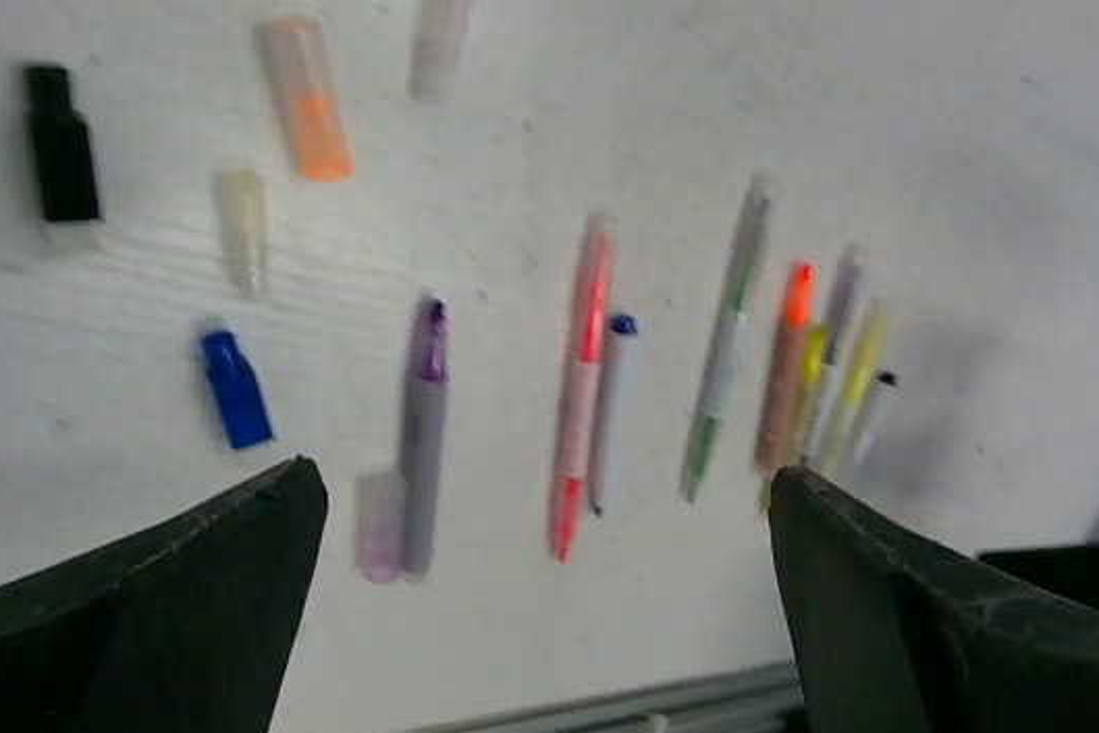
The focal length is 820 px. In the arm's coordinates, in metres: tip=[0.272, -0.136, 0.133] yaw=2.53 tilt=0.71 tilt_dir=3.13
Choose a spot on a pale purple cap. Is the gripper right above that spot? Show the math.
Pale purple cap: at (441, 30)
Going straight down, the gripper lands at: (316, 283)
Error right in the image ≈ 0.045 m
Error up in the image ≈ 0.065 m
Image right, in the arm's axes = (cos(yaw), sin(yaw)) = (cos(2.53), sin(2.53)) = (-0.819, 0.574)
Image up, in the arm's axes = (-sin(yaw), cos(yaw)) = (-0.574, -0.819)
Move = error right × image right + error up × image up = 0.045 × (-0.819, 0.574) + 0.065 × (-0.574, -0.819) = (-0.074, -0.027) m
Goal = tip + move = (0.272, -0.136) + (-0.074, -0.027) = (0.198, -0.163) m
Distance to move = √((-0.074)² + (-0.027)²) = 0.079 m
Lined up (within 0.02 m)? 0.079 ≥ 0.02, so no
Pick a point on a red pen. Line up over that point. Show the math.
Red pen: at (584, 383)
Going straight down, the gripper lands at: (316, 283)
Error right in the image ≈ 0.088 m
Error up in the image ≈ -0.056 m
Image right, in the arm's axes = (cos(yaw), sin(yaw)) = (cos(2.53), sin(2.53)) = (-0.819, 0.574)
Image up, in the arm's axes = (-sin(yaw), cos(yaw)) = (-0.574, -0.819)
Move = error right × image right + error up × image up = 0.088 × (-0.819, 0.574) + (-0.056) × (-0.574, -0.819) = (-0.040, 0.096) m
Goal = tip + move = (0.272, -0.136) + (-0.040, 0.096) = (0.232, -0.040) m
Distance to move = √((-0.040)² + 0.096²) = 0.104 m
Lined up already (within 0.02 m)? 0.104 ≥ 0.02, so no
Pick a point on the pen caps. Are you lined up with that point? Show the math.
Pen caps: at (239, 229)
Going straight down, the gripper lands at: (316, 283)
Error right in the image ≈ -0.017 m
Error up in the image ≈ 0.020 m
Image right, in the arm's axes = (cos(yaw), sin(yaw)) = (cos(2.53), sin(2.53)) = (-0.819, 0.574)
Image up, in the arm's axes = (-sin(yaw), cos(yaw)) = (-0.574, -0.819)
Move = error right × image right + error up × image up = -0.017 × (-0.819, 0.574) + 0.020 × (-0.574, -0.819) = (0.002, -0.026) m
Goal = tip + move = (0.272, -0.136) + (0.002, -0.026) = (0.274, -0.162) m
Distance to move = √(0.002² + (-0.026)²) = 0.026 m
Lined up (within 0.02 m)? 0.026 ≥ 0.02, so no
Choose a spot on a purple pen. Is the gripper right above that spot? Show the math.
Purple pen: at (422, 435)
Going straight down, the gripper lands at: (316, 283)
Error right in the image ≈ 0.026 m
Error up in the image ≈ -0.058 m
Image right, in the arm's axes = (cos(yaw), sin(yaw)) = (cos(2.53), sin(2.53)) = (-0.819, 0.574)
Image up, in the arm's axes = (-sin(yaw), cos(yaw)) = (-0.574, -0.819)
Move = error right × image right + error up × image up = 0.026 × (-0.819, 0.574) + (-0.058) × (-0.574, -0.819) = (0.012, 0.062) m
Goal = tip + move = (0.272, -0.136) + (0.012, 0.062) = (0.284, -0.074) m
Distance to move = √(0.012² + 0.062²) = 0.063 m
Lined up (within 0.02 m)? 0.063 ≥ 0.02, so no
